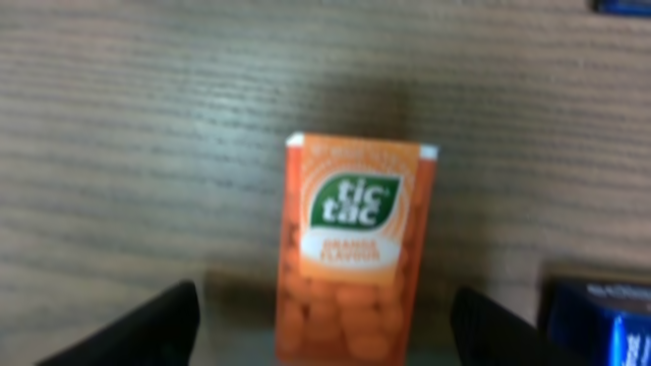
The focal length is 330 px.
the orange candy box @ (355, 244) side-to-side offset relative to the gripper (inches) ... right: 0.3
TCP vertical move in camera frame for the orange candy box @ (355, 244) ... up
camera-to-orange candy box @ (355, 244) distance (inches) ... 2.9
